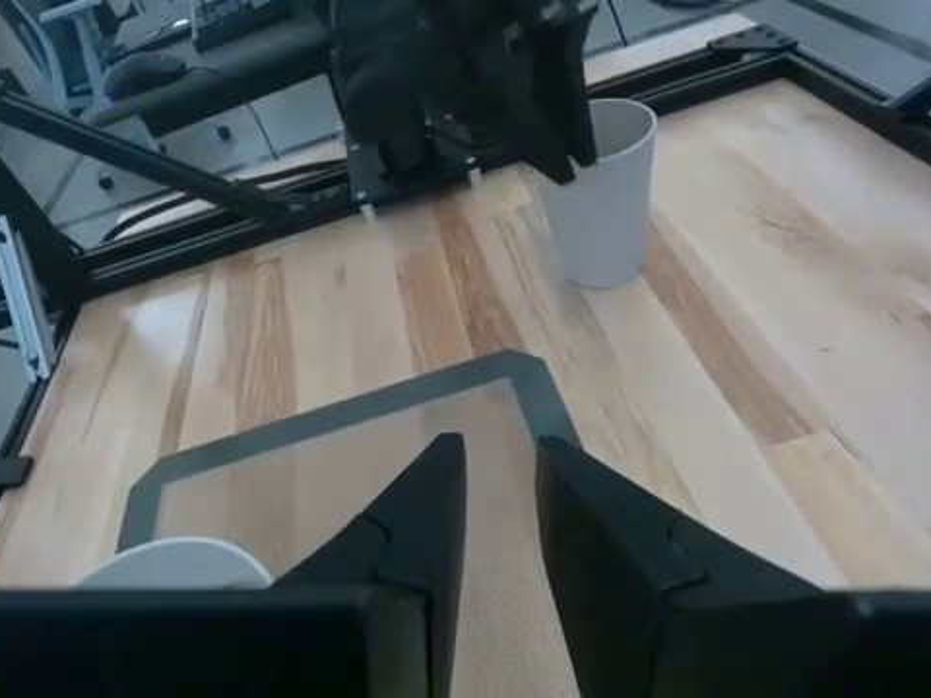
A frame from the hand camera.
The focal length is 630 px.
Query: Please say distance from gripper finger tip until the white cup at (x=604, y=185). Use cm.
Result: ~29.9 cm
